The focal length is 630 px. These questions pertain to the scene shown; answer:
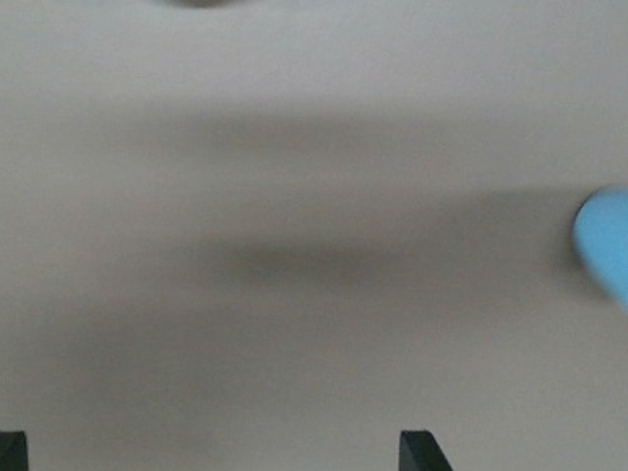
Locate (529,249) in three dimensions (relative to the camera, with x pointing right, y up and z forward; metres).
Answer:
(0.155, -0.009, 0.471)

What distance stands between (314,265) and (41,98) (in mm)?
227

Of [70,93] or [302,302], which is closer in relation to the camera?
[70,93]

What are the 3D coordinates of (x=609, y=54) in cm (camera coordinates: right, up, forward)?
(19.4, 12.0, 42.8)

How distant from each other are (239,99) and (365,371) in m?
0.229

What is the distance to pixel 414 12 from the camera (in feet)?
1.348

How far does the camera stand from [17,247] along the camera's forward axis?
17.68 inches

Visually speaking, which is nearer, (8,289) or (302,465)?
(8,289)

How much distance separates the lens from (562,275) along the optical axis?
0.479 metres

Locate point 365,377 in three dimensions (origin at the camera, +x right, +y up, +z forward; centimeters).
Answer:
(3.9, -11.0, 49.9)

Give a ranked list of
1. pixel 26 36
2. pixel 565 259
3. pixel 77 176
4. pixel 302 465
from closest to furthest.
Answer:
pixel 26 36 → pixel 77 176 → pixel 565 259 → pixel 302 465

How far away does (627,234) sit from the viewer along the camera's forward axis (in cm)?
39.8

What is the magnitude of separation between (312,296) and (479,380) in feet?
0.486

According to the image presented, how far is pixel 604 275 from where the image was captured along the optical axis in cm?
42.4

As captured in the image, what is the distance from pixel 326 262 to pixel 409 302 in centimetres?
7.0

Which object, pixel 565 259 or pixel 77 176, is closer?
pixel 77 176

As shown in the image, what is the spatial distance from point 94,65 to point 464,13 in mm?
248

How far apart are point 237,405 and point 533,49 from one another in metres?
0.338

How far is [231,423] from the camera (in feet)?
1.662

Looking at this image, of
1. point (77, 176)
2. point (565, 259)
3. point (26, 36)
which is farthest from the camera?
point (565, 259)

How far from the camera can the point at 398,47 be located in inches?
16.45

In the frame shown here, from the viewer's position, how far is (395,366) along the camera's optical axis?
0.497 meters

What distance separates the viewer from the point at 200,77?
16.42 inches
